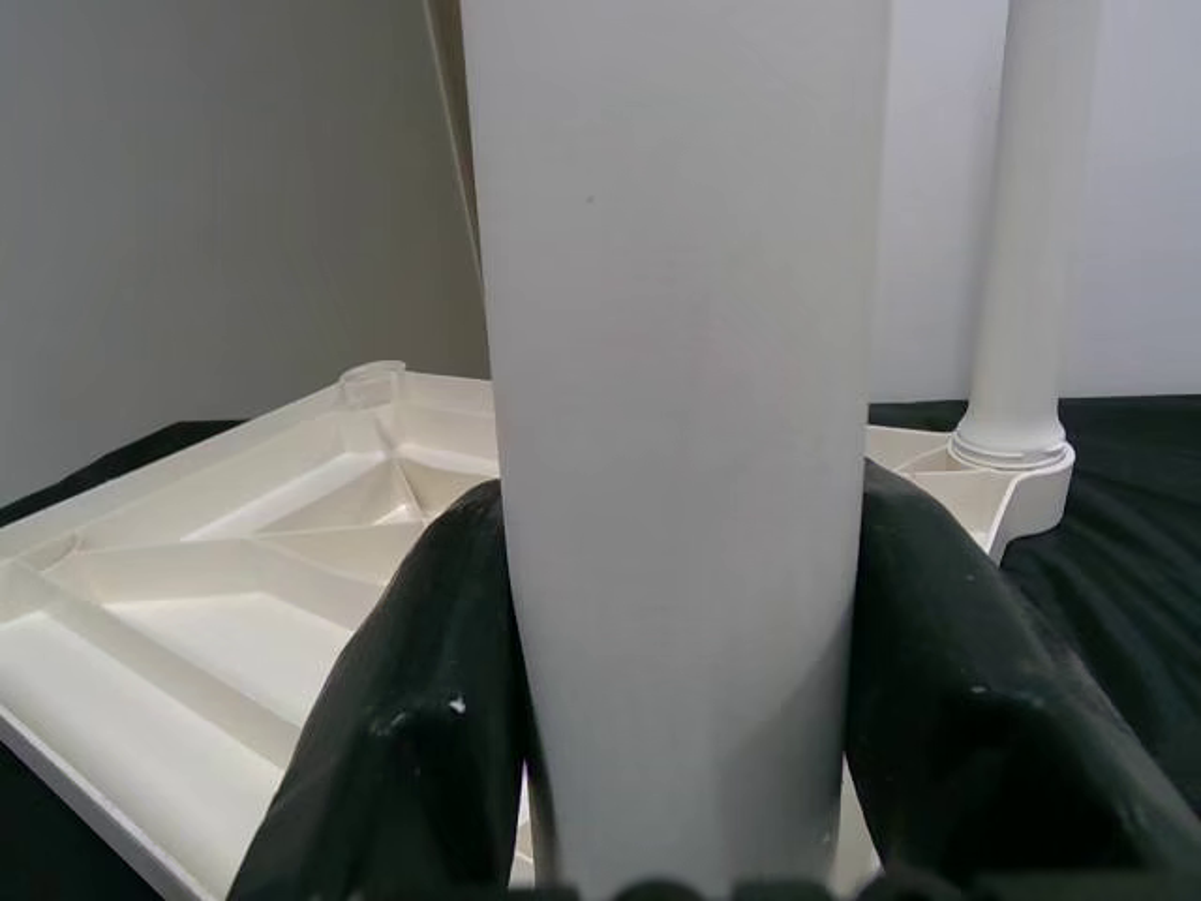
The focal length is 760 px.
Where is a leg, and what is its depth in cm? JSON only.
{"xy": [676, 376], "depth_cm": 5.7}
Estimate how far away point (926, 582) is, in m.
0.061
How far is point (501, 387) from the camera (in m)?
0.064
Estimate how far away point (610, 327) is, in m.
0.058
